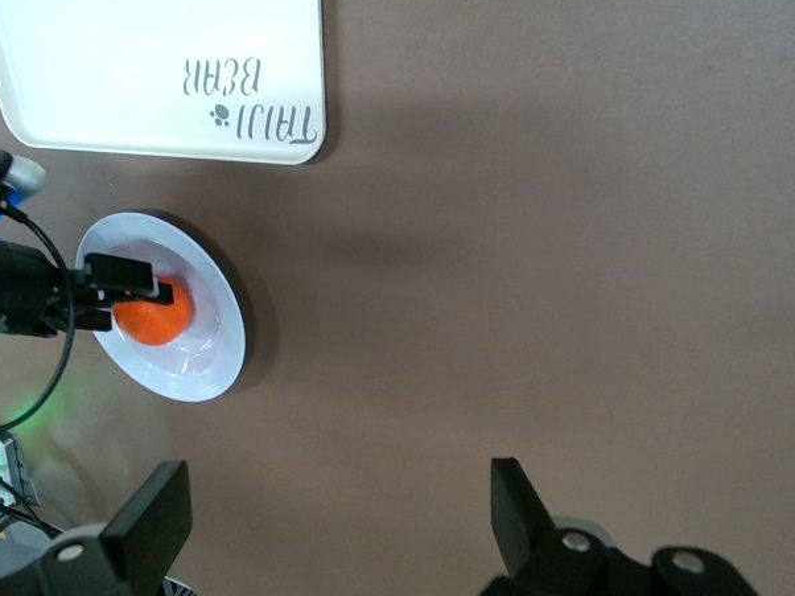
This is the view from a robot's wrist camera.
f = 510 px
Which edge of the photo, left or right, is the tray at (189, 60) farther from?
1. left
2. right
2

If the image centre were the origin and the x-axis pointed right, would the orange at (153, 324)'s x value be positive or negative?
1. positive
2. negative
2

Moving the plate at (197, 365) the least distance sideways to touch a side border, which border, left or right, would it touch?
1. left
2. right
1

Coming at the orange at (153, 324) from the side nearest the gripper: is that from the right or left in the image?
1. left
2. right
2

